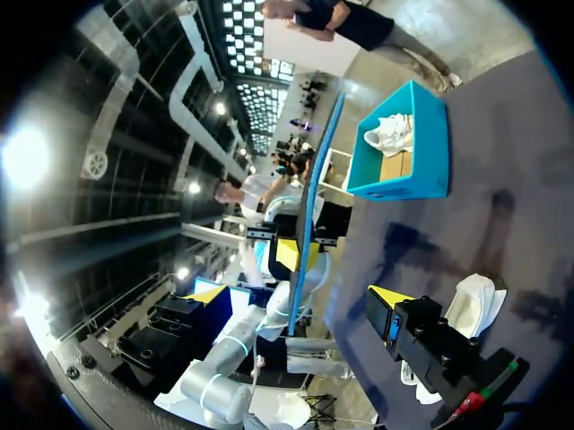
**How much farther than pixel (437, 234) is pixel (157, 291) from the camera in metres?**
3.78 m.

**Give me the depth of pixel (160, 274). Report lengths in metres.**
4.55 m.

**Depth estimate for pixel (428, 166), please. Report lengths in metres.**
0.34 m.

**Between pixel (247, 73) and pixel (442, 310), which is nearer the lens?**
Pixel (442, 310).

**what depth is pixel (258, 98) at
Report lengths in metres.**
6.22 m.

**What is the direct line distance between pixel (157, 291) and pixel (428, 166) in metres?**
6.35 m.

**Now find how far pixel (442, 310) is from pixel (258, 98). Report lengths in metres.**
7.99 m.

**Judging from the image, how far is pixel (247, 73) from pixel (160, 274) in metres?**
7.74 m.

